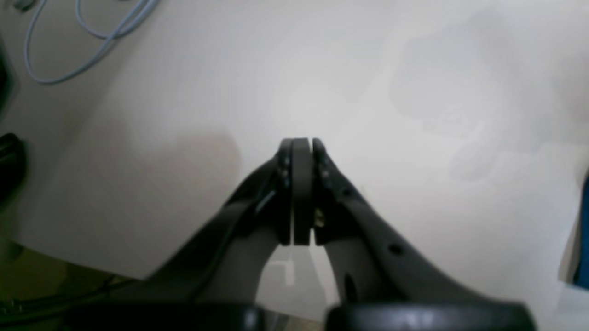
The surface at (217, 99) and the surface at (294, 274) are 6.2 in apart.
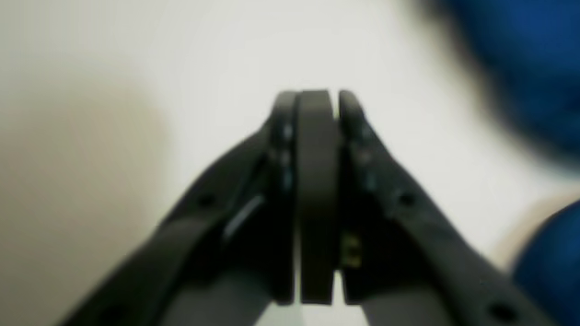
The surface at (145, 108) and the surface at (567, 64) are 6.1 in apart.
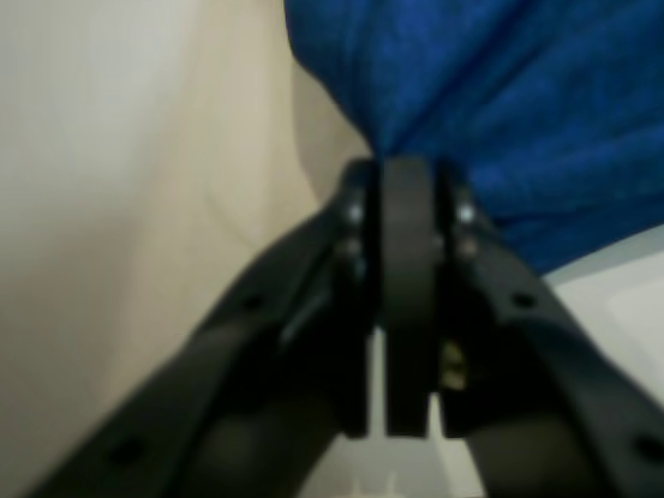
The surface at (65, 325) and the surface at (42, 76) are 3.2 in apart.
